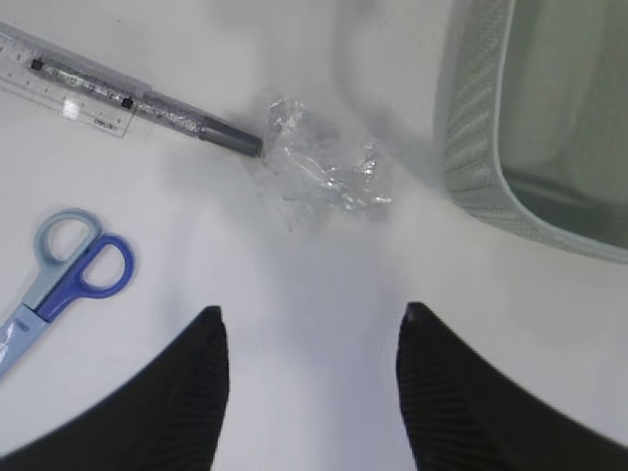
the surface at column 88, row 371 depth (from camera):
0.260 m
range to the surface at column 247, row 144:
0.269 m
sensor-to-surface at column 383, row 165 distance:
0.286 m
